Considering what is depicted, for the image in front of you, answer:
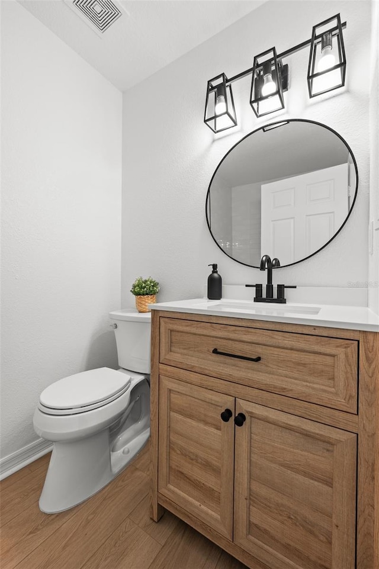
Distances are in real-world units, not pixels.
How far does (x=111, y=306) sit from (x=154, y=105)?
147 centimetres

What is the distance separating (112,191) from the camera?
2016mm

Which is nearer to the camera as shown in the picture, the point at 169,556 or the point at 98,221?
the point at 169,556

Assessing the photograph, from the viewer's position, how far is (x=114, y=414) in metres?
1.27

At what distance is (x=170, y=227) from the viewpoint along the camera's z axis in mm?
1774

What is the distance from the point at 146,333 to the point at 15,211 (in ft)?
3.21

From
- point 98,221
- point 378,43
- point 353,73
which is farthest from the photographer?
point 98,221

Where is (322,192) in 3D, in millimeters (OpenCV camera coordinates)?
(614, -424, 1229)

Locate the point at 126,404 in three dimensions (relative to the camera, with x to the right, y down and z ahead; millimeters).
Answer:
(-320, 608, 1354)

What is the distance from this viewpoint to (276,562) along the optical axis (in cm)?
80

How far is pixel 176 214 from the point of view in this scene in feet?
5.72

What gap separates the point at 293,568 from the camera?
77 centimetres

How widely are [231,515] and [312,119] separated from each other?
165 centimetres

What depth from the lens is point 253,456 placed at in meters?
0.84

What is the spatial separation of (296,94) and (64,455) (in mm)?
2019

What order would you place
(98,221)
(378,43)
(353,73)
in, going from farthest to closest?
(98,221), (353,73), (378,43)

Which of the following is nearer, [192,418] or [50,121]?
[192,418]

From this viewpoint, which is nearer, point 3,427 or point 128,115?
point 3,427

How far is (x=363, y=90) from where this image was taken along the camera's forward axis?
113cm

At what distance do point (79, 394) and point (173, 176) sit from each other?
4.57 feet

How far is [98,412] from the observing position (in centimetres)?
120

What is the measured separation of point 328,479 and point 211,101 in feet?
6.06

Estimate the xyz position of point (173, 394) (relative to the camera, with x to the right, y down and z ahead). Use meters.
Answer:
(-0.06, 0.43, 1.04)
